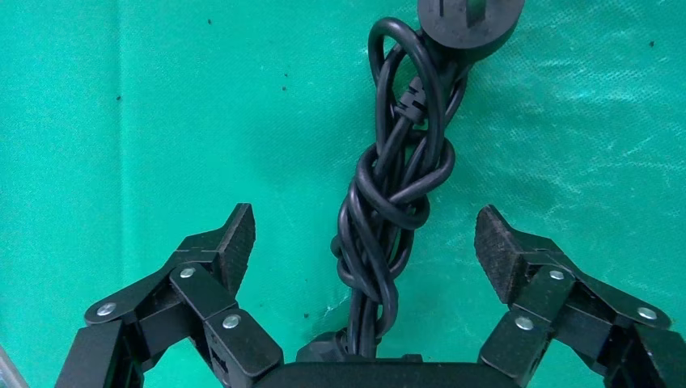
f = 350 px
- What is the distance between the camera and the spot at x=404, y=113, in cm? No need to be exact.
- Roughly 13 cm
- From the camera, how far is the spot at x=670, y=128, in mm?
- Roughly 128 mm
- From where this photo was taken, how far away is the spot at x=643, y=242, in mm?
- Roughly 140 mm
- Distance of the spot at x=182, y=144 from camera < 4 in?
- No
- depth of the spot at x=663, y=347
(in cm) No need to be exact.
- Roughly 8 cm
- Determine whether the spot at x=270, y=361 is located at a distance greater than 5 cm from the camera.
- Yes
